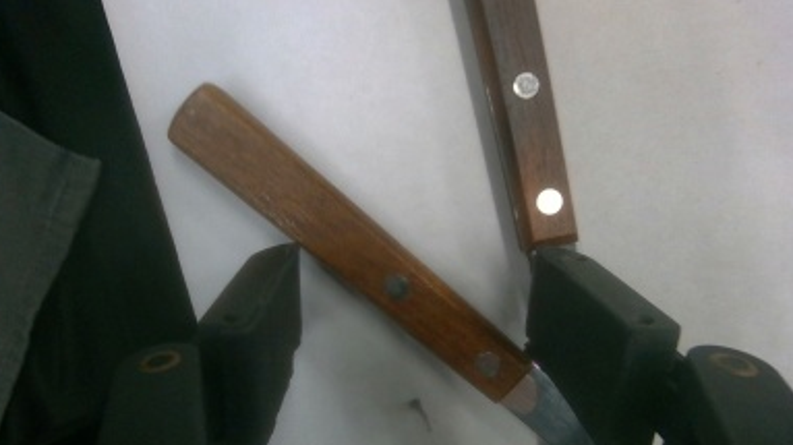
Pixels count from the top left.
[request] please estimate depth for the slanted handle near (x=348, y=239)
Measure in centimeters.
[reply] around 10.4 cm
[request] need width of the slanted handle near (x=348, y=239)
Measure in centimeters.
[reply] around 1.5 cm
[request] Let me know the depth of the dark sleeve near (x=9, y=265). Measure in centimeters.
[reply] around 15.7 cm
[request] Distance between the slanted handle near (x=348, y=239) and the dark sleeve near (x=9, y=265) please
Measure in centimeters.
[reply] around 13.4 cm
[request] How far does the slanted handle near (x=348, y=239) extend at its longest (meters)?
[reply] around 0.101 m
